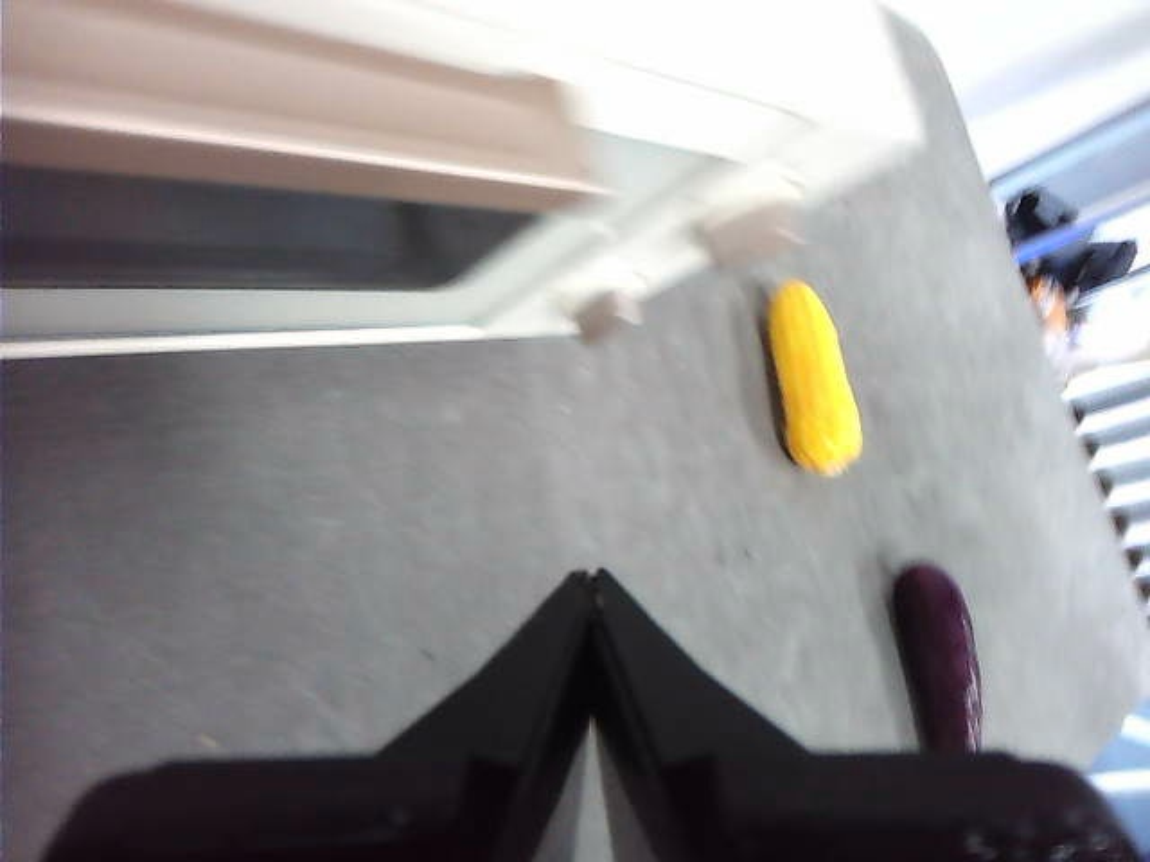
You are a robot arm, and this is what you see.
Tell me the distance between the yellow fruit @ column 823, row 430 and the dark purple oblong vegetable @ column 931, row 618.

~0.144 m

How broad is the yellow fruit @ column 823, row 430?

~0.041 m

Actual length of the yellow fruit @ column 823, row 430, please.

~0.130 m

